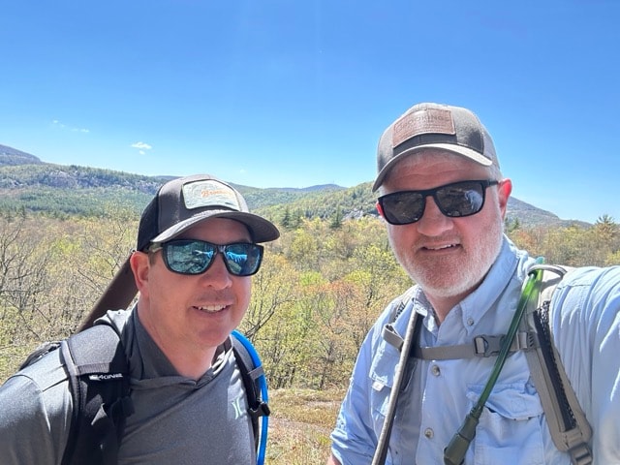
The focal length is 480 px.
Estimate the actual length of the black sunglasses located at <442, 197>.
[A] 5.7 inches [B] 14.2 inches [C] 3.6 inches [D] 9.0 inches
-> [A]
